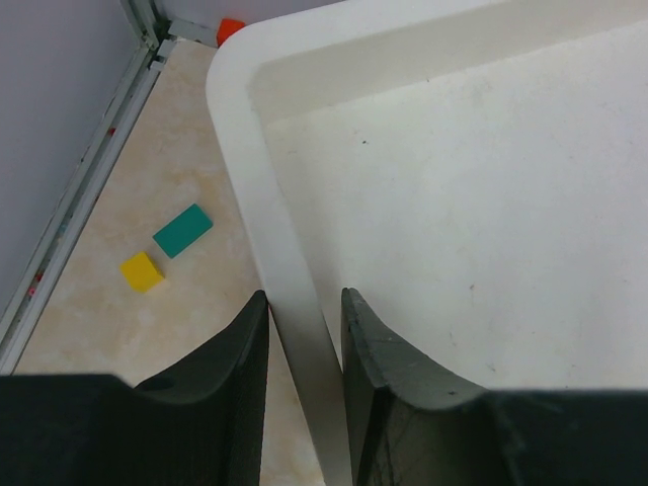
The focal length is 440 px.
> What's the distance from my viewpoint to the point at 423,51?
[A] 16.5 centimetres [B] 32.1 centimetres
A
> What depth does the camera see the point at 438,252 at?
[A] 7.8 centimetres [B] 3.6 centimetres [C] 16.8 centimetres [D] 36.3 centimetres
C
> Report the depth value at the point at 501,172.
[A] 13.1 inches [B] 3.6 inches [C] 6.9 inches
C
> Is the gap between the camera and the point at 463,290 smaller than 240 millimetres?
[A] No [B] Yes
B
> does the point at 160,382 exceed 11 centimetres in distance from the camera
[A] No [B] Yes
A
